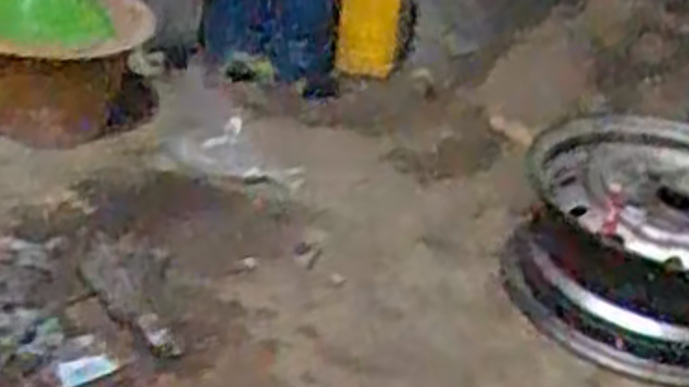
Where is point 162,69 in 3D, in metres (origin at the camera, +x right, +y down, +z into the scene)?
(-0.282, -0.192, 1.767)

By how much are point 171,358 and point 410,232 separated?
14.67 inches

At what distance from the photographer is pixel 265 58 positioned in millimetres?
1790

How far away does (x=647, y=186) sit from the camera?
4.397ft

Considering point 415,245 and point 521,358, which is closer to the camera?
point 521,358

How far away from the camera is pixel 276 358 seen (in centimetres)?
120.6

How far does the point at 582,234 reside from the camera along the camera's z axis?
1.276 m

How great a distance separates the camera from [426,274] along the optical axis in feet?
4.509

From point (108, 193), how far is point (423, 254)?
40.0 centimetres

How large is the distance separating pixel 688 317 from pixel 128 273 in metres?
0.611

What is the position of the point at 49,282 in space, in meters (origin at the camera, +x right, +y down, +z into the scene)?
(-0.322, 0.097, 1.244)

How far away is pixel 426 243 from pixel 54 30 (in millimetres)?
569

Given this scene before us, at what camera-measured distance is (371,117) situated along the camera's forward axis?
65.61 inches

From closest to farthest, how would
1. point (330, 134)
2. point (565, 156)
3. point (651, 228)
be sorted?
1. point (651, 228)
2. point (565, 156)
3. point (330, 134)

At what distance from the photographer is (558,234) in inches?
51.83

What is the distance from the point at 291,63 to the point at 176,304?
646mm

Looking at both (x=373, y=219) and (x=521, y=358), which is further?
(x=373, y=219)

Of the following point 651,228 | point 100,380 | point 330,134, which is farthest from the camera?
point 330,134

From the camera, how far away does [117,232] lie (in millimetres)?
1353

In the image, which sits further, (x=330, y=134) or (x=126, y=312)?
(x=330, y=134)

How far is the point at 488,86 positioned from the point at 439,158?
0.302m

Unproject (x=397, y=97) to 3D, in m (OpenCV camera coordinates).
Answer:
(0.079, -0.144, 1.725)

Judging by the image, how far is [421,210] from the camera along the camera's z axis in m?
1.472
